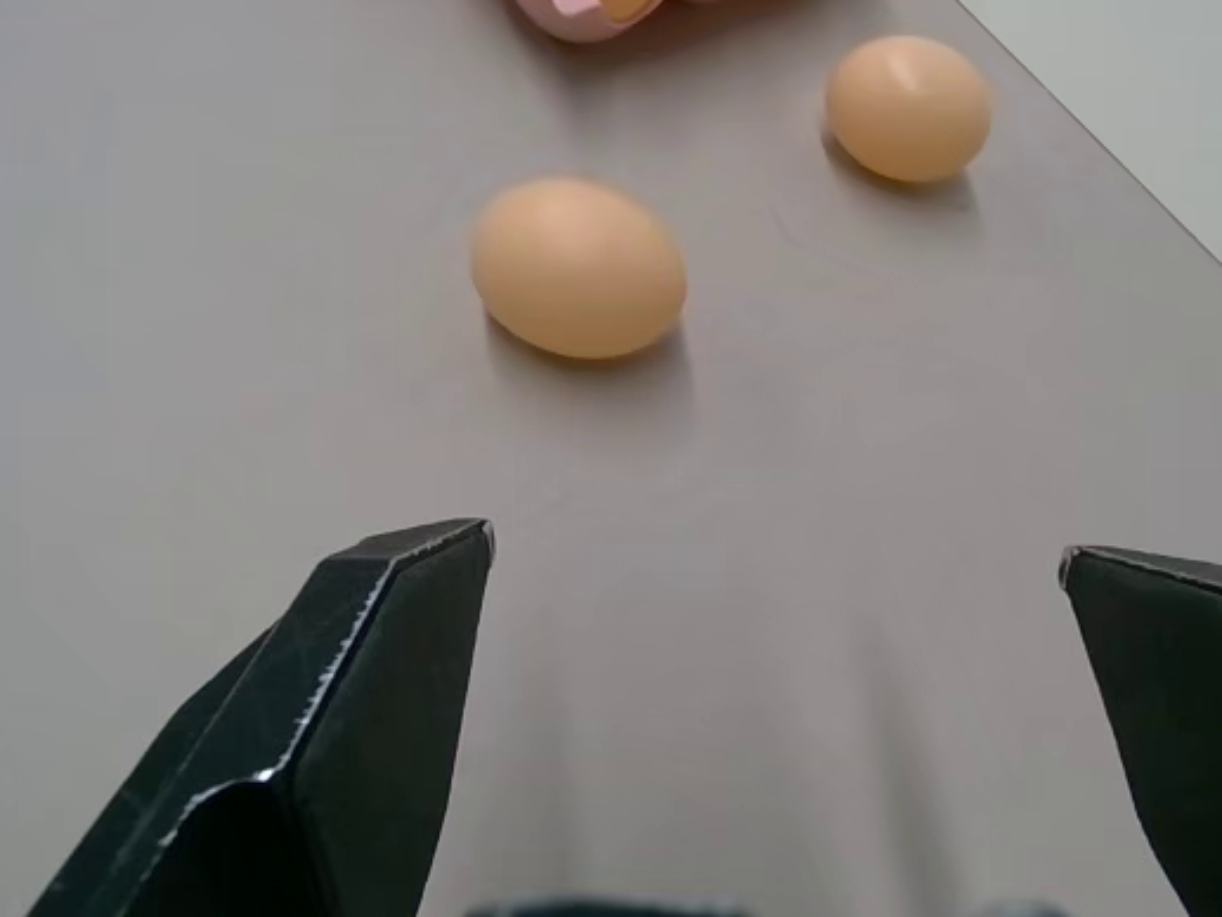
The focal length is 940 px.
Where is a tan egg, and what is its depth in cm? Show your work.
Pixel: (906, 102)
Edges: (852, 52), (966, 166)
Size in pixels = √((966 - 852)² + (166 - 52)²) = 161 px
Real size ≈ 4.6 cm
Depth = focal length × real size / size in pixels = 940 × 4.6 / 161 = 26.9 cm
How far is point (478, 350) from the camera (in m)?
0.229
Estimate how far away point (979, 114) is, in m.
0.266
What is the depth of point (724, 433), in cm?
23.3
